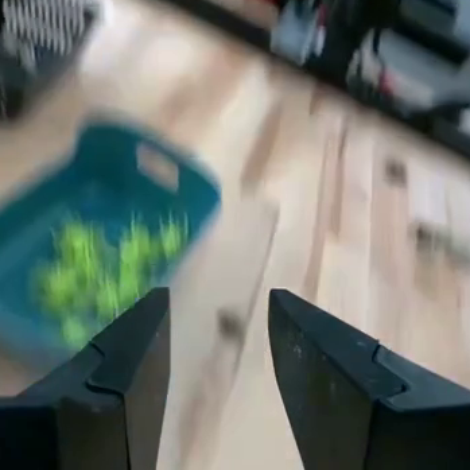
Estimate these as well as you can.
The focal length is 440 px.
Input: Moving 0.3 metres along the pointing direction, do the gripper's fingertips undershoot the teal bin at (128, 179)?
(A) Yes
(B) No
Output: B
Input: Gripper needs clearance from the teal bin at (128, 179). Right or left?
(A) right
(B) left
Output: A
